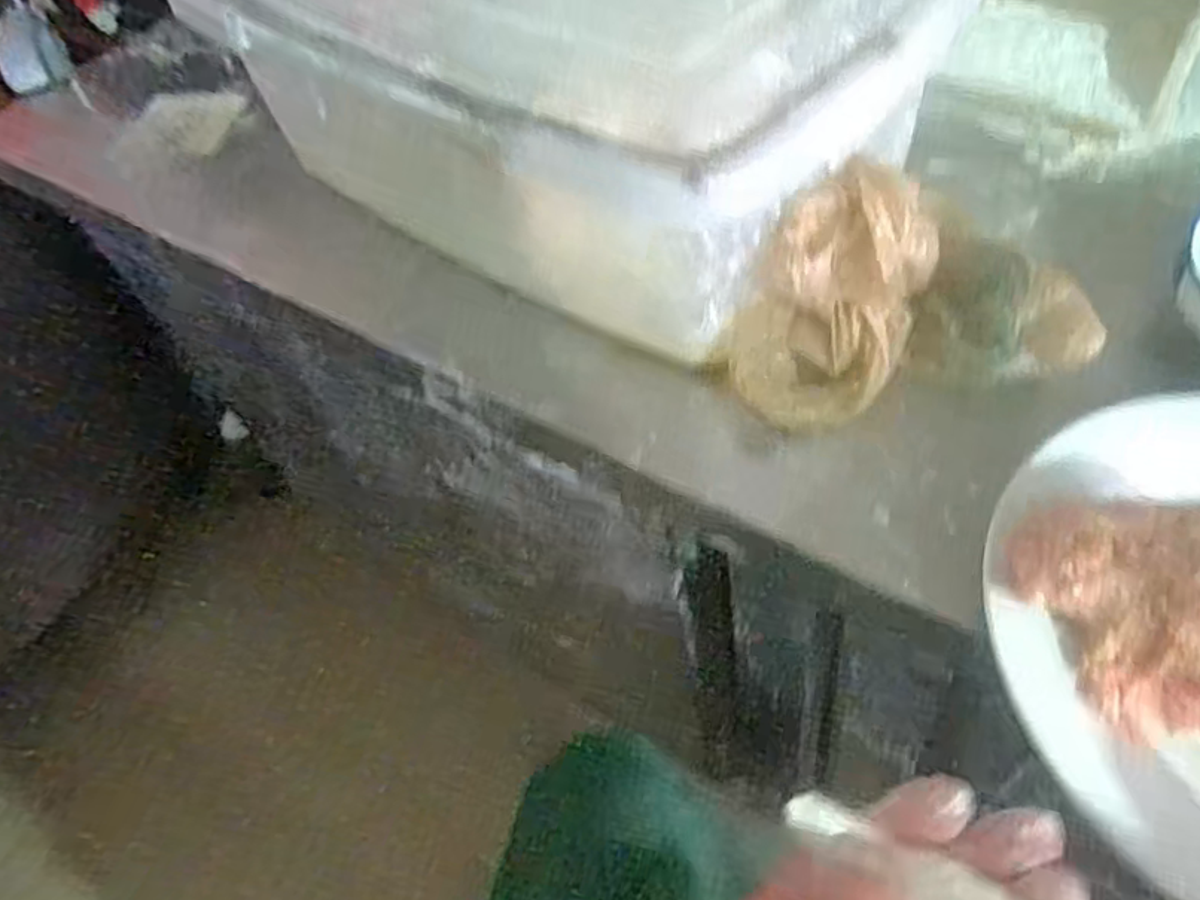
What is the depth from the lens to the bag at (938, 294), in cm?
41.1
